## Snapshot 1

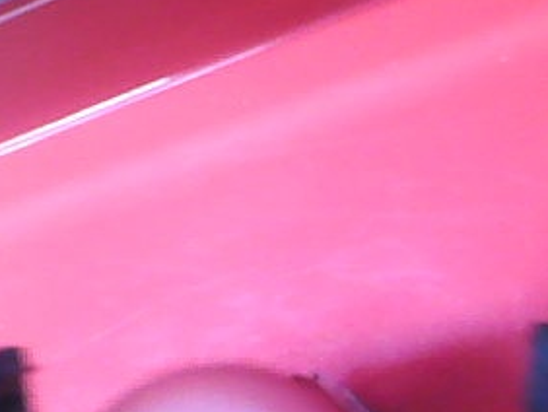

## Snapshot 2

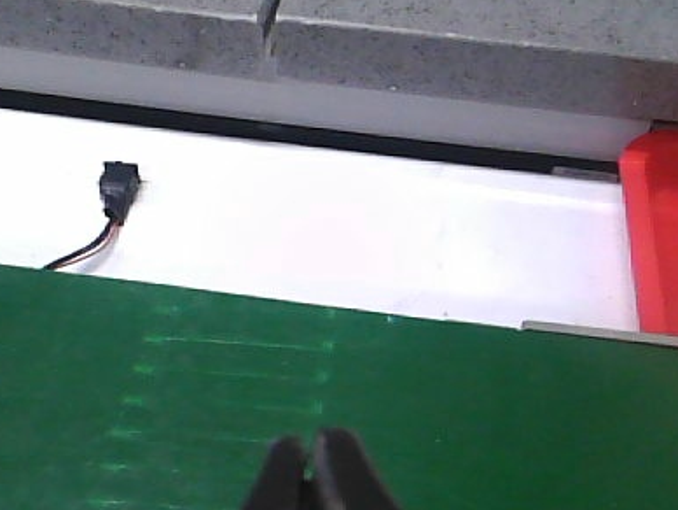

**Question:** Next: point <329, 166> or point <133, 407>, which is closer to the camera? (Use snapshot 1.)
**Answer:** point <133, 407>

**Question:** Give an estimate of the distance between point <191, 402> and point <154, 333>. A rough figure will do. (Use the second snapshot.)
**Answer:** 4 cm

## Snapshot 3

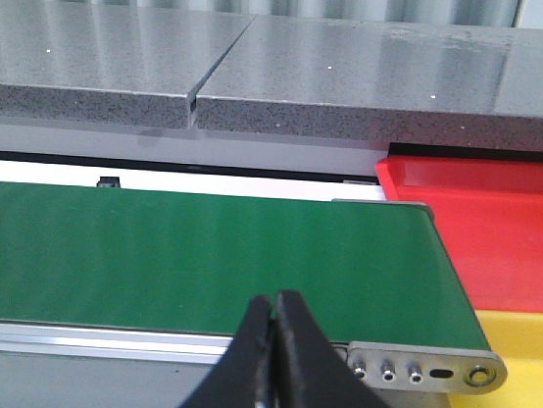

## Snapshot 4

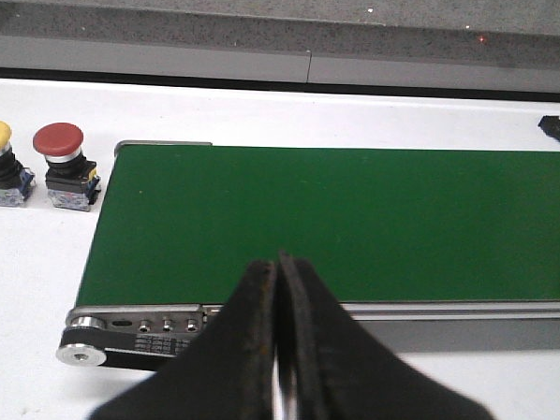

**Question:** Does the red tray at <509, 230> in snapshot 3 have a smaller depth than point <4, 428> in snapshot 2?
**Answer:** nope

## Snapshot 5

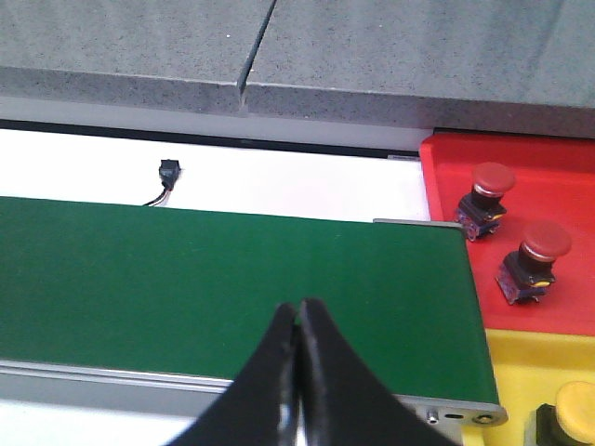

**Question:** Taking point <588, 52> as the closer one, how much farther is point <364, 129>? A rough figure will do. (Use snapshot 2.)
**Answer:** 8 cm

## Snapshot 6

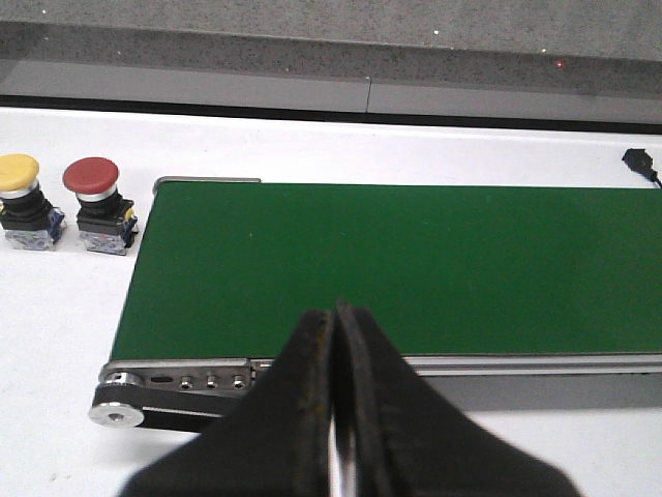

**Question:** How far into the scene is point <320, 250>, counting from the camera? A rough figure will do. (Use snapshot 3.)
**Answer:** 32 cm

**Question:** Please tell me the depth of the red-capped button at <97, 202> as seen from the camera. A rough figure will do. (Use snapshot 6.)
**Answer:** 38 cm

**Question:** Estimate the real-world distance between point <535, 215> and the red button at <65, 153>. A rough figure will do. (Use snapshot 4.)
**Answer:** 38 cm

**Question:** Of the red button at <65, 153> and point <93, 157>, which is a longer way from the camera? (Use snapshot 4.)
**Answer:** point <93, 157>

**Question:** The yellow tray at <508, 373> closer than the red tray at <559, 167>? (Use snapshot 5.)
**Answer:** yep

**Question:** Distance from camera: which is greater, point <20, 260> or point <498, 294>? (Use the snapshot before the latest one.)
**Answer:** point <498, 294>

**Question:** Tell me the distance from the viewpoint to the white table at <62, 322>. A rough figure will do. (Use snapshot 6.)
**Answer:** 37 cm

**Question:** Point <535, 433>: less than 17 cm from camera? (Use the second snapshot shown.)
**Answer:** nope

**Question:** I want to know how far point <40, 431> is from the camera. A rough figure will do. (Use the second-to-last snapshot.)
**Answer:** 34 cm

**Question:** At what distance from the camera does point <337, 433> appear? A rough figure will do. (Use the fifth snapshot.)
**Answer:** 6 cm

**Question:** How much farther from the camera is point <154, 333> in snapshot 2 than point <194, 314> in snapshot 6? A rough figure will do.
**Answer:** 5 cm

